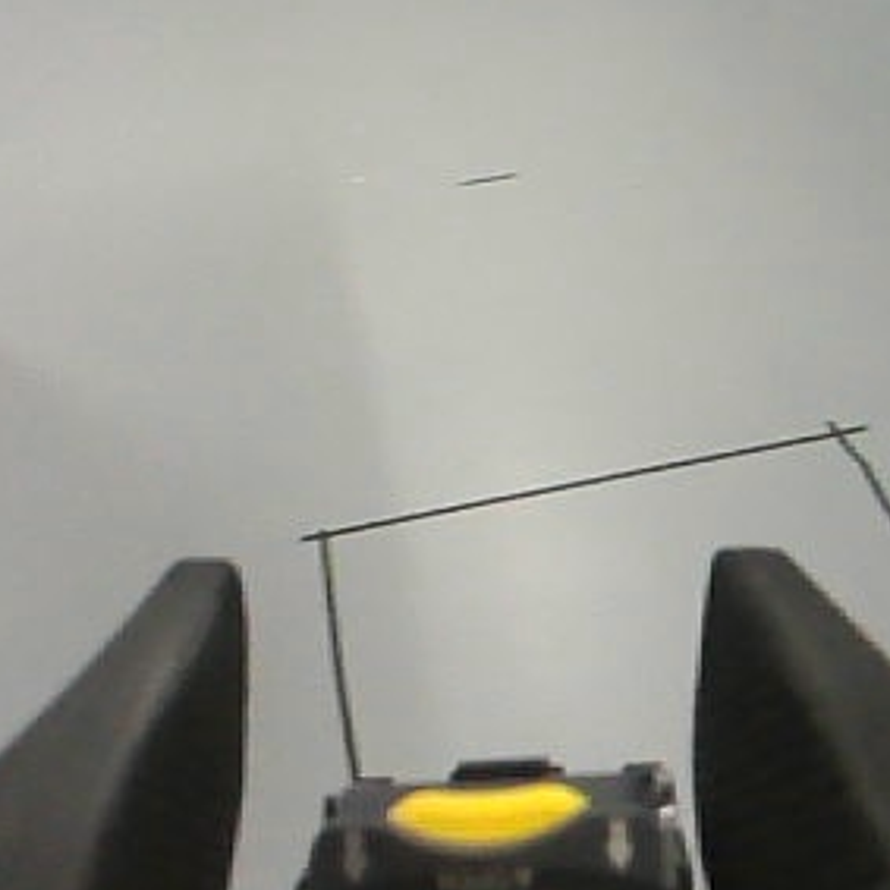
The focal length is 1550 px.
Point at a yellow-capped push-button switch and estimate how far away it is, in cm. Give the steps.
Location: (470, 812)
Edges: (391, 821), (586, 810)
Size in pixels = √((586 − 391)² + (821 − 810)²) = 195 px
True size ≈ 1.5 cm
Depth = focal length × true size ÷ size in pixels = 1550 × 1.5 ÷ 195 = 11.9 cm
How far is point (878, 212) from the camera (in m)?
2.13
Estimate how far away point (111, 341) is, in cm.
207.1
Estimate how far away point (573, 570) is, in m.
1.60
